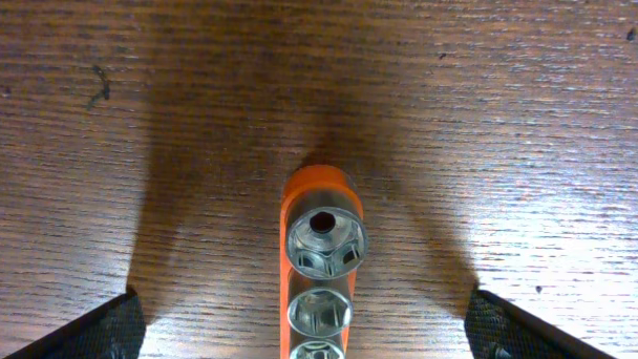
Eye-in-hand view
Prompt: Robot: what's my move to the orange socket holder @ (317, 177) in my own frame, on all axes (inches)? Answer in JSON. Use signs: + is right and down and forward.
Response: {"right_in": 0.1, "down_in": -1.6, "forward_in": -0.1}

